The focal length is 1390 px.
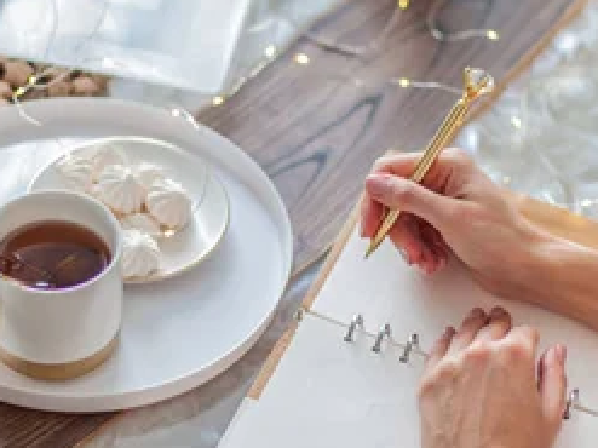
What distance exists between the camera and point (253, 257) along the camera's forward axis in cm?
107

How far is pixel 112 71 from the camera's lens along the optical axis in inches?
47.3

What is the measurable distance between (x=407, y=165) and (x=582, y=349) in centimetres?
19

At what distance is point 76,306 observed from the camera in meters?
0.91

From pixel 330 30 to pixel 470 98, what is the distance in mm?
249

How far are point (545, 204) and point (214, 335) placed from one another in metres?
0.28

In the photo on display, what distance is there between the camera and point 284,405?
0.95 meters

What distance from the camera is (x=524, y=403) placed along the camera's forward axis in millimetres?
936

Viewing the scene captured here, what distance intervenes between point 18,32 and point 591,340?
1.86 feet

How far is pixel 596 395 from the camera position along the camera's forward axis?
98 centimetres

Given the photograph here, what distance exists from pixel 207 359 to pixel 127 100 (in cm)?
28

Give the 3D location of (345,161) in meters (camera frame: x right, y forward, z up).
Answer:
(0.04, 1.15, 0.05)

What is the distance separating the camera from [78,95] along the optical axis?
1176 millimetres

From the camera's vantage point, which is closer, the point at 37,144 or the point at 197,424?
the point at 197,424

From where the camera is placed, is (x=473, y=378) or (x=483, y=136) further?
(x=483, y=136)

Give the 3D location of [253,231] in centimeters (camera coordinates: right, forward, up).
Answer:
(-4, 109, -1)

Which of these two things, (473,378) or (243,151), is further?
(243,151)

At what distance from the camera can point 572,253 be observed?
1024mm

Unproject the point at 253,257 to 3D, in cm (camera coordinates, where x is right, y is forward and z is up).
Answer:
(-4, 107, -3)

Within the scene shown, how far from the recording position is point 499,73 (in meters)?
1.24

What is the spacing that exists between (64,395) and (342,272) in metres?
0.23
